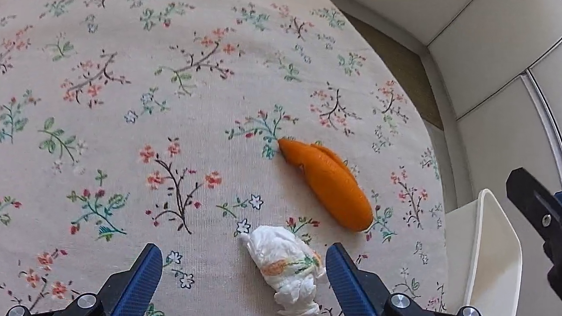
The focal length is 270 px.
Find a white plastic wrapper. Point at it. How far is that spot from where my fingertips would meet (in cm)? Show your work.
Where the fingertips would meet: at (245, 250), depth ≈ 13.1 cm
White plastic wrapper: at (287, 263), depth ≈ 13.5 cm
Forward = object depth − fingertip depth = 13.5 − 13.1 = 0.4 cm
Right of the fingertips ≈ 2.2 cm
Down from the fingertips ≈ 0.9 cm
Distance = √(forward² + right² + down²) = √(0.4² + 2.2² + 0.9²) = 2.4 cm
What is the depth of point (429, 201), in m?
0.216
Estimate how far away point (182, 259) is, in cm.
14.3
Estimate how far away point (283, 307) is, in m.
0.148
